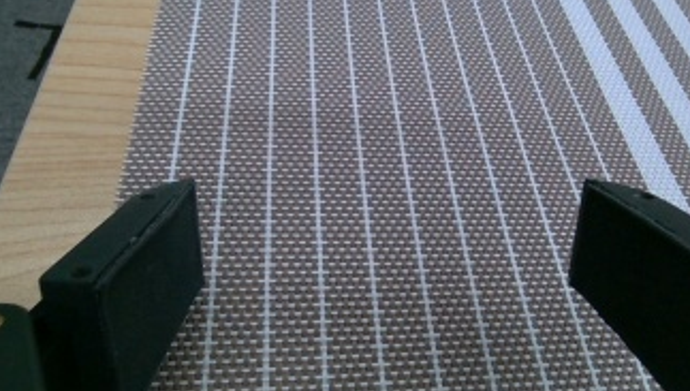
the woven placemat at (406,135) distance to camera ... 13.8cm
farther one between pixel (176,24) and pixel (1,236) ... pixel (176,24)
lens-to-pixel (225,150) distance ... 12.8cm
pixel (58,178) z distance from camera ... 11.8cm
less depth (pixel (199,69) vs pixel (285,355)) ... pixel (285,355)
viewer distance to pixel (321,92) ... 14.2cm
